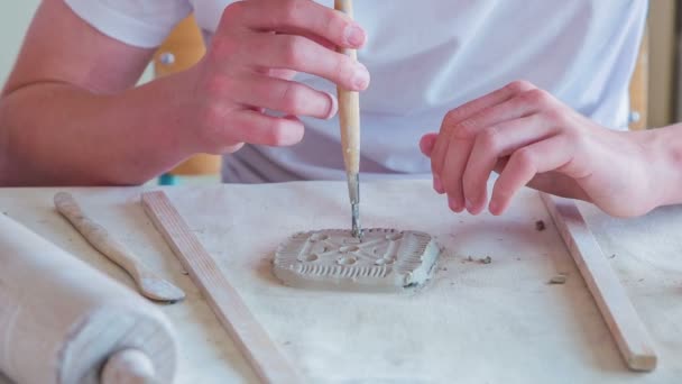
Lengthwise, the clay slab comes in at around 10 cm.
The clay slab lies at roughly 88 cm from the camera.
